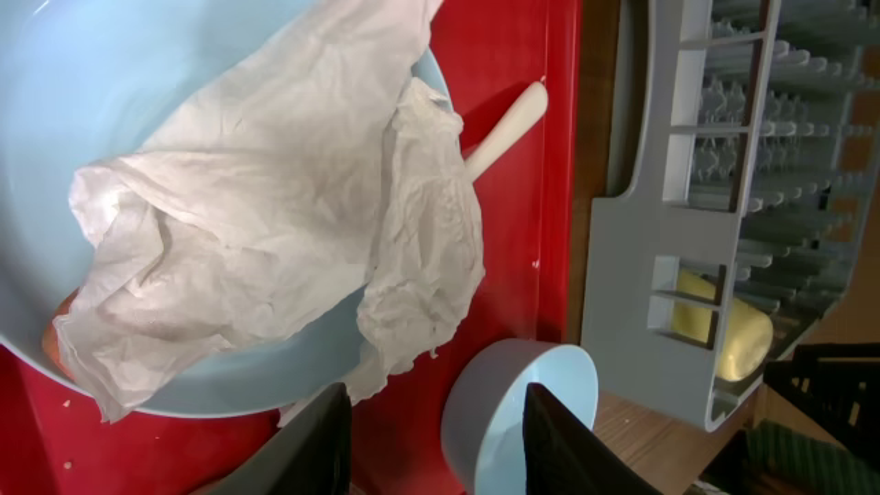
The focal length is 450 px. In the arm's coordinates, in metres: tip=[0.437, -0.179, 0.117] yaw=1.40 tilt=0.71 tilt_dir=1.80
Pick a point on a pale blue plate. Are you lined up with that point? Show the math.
Pale blue plate: at (107, 59)
Going straight down, the gripper lands at: (295, 305)
Error right in the image: about -0.045 m
Error up in the image: about 0.083 m
Image right, in the arm's axes = (cos(yaw), sin(yaw)) = (cos(1.40), sin(1.40)) = (0.170, 0.985)
Image up, in the arm's axes = (-sin(yaw), cos(yaw)) = (-0.985, 0.170)
Move = error right * image right + error up * image up = -0.045 * (0.170, 0.985) + 0.083 * (-0.985, 0.170) = (-0.089, -0.030) m
Target = tip + move = (0.437, -0.179) + (-0.089, -0.030) = (0.348, -0.209) m
Distance to move = sqrt((-0.089)^2 + (-0.030)^2) = 0.094 m
Lined up (within 0.02 m)? 0.094 >= 0.02, so no
